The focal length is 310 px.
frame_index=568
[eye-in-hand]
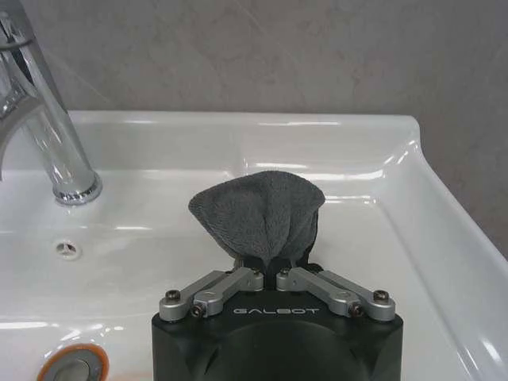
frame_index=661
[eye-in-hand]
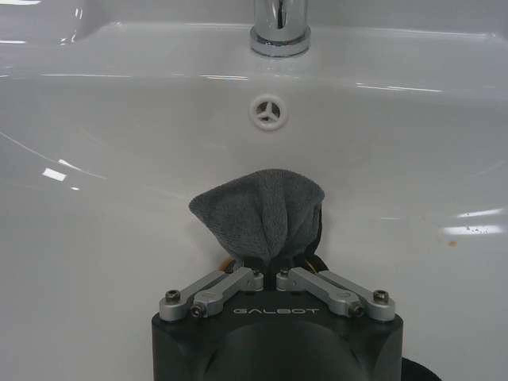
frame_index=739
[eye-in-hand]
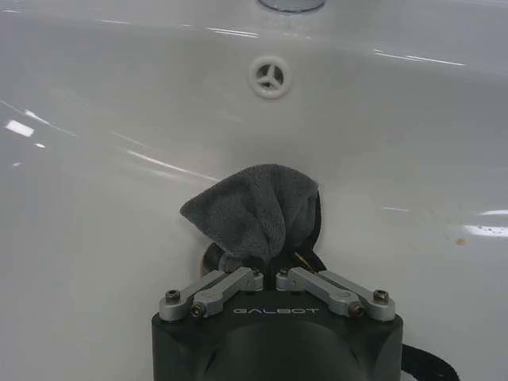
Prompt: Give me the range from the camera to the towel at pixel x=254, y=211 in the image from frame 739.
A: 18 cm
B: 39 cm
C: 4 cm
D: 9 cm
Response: A: 18 cm

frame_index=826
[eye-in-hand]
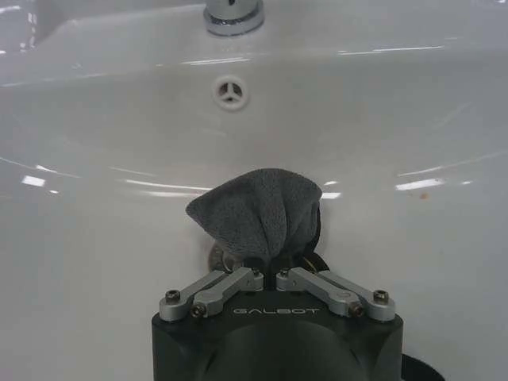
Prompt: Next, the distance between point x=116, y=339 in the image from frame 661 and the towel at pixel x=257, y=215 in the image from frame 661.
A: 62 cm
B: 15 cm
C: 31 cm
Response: B: 15 cm

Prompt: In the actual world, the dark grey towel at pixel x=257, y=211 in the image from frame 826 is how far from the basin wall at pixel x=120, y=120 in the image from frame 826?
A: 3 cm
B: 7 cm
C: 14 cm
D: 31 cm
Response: C: 14 cm

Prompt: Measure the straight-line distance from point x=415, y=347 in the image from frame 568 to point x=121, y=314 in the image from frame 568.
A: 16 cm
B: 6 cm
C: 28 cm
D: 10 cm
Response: C: 28 cm

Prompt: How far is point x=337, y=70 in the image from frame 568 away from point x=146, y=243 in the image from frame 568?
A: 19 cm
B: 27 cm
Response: B: 27 cm

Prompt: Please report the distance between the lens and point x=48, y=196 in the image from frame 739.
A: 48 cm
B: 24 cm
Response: B: 24 cm

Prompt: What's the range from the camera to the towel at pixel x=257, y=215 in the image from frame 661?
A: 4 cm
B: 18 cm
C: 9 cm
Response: B: 18 cm

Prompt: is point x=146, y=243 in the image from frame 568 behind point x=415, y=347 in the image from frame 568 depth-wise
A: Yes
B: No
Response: A: Yes

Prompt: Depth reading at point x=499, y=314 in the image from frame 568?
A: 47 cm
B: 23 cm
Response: B: 23 cm

